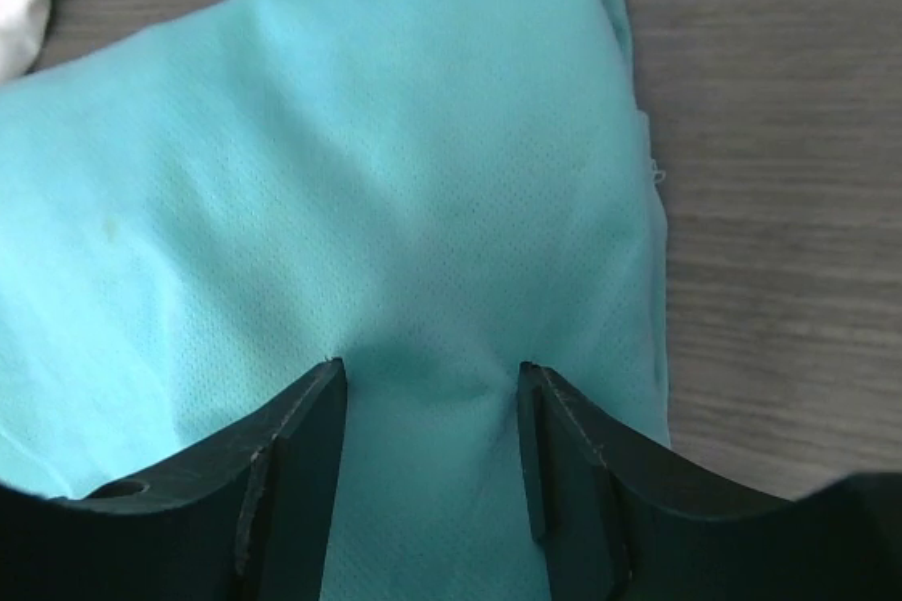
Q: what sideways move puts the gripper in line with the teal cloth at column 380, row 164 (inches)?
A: Left: 0.5 inches.
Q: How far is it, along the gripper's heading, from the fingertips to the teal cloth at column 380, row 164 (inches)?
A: 1.5 inches.
